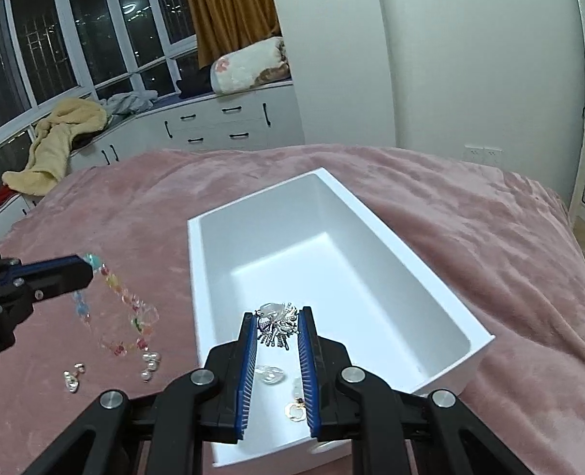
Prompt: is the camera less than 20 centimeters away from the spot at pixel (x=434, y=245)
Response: no

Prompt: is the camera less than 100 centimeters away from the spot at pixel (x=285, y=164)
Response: yes

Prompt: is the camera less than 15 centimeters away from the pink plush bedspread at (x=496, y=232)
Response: no

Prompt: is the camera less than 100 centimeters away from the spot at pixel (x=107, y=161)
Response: no

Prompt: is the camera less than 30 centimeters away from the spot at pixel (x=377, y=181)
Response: no

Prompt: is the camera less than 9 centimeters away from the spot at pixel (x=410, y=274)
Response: no

